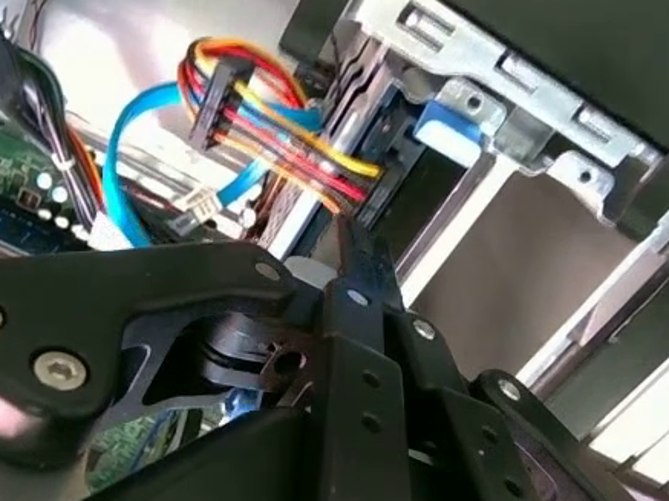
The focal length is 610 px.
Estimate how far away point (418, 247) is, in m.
0.17
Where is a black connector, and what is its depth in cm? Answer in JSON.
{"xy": [230, 69], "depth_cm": 15.3}
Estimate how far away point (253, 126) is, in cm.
15.9
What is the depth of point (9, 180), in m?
0.31
